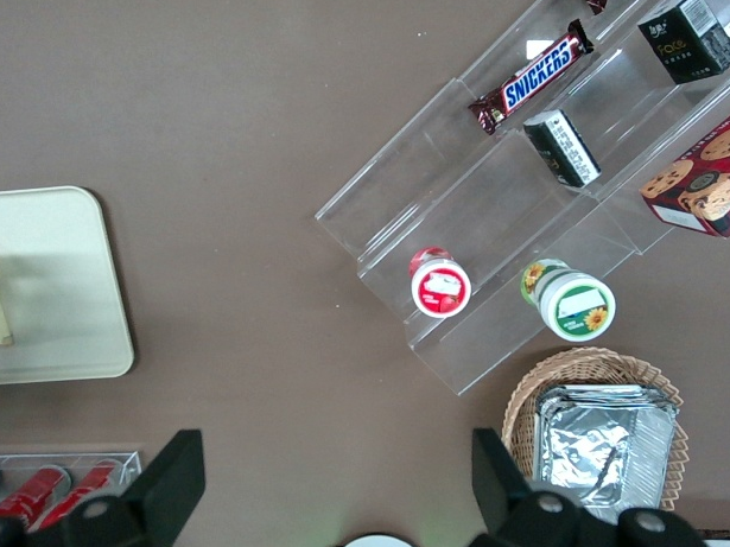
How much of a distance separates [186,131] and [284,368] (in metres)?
0.329

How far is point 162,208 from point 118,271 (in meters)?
0.107

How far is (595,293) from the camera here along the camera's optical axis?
345 mm

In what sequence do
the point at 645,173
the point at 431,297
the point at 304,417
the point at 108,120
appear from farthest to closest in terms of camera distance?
the point at 304,417 > the point at 108,120 > the point at 645,173 > the point at 431,297

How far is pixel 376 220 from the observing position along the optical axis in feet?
1.930

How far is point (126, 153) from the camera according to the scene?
0.583 meters

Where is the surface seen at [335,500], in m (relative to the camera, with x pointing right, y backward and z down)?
(-0.044, -0.699, 0.334)

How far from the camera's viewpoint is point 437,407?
65.3 cm

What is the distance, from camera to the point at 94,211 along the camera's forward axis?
59.9cm

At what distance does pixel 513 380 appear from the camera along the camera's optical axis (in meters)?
0.643

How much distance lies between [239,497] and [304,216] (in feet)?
1.429

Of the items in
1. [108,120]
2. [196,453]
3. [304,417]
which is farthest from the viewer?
[304,417]

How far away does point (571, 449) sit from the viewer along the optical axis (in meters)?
0.595

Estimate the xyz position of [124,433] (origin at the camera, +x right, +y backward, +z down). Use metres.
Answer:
(-0.349, -0.692, 0.232)

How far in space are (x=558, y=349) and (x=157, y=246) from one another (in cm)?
54.5

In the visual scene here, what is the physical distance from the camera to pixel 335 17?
53.1cm

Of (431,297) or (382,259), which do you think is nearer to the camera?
(431,297)

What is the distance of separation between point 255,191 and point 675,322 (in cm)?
56.0

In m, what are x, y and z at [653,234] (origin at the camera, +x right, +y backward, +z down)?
(0.306, -0.499, -0.042)

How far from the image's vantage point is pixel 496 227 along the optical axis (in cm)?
58.5

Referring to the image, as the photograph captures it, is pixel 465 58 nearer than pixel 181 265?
Yes

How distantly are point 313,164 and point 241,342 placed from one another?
0.259 m
